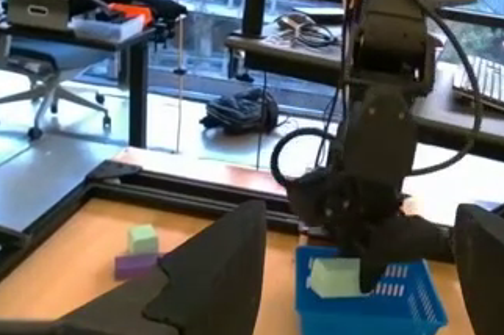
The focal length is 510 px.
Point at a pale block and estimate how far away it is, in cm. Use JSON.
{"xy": [343, 277], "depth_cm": 51.4}
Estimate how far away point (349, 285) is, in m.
0.52
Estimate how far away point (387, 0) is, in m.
0.51
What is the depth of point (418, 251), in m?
0.47
